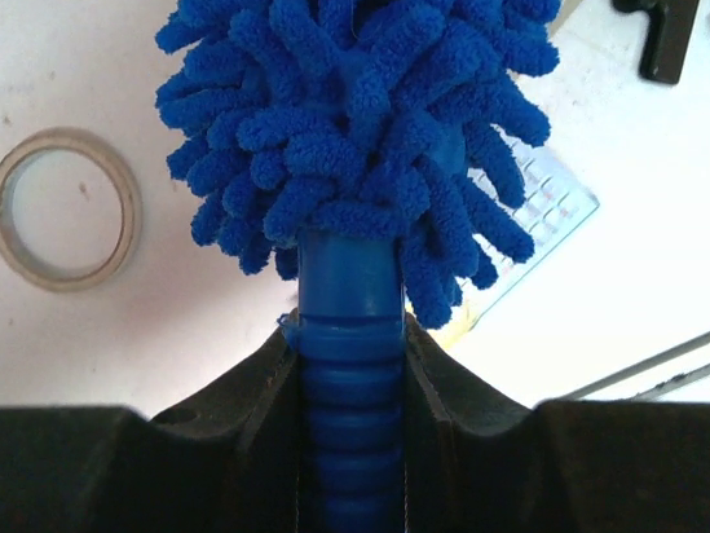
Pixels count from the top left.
Question: What depth would a depth sensor at the camera report for pixel (489, 49)?
Answer: 9.7 cm.

Question: Which of these two is further from the camera: pixel (626, 465), pixel (51, 67)?
Answer: Pixel (51, 67).

Question: How far from pixel (464, 406) is pixel (706, 315)?
Answer: 27.7 cm.

Question: How do pixel (464, 406) and pixel (135, 242) compare, which is closer to the camera?
Answer: Pixel (464, 406).

Question: What is the depth value of pixel (656, 325)?
Answer: 29.0 cm.

Question: What is the distance between the camera and pixel (706, 315)?
Answer: 28.7 cm.

Question: Could you work out the distance between pixel (656, 325) and pixel (51, 67)?
Answer: 38.5 cm.

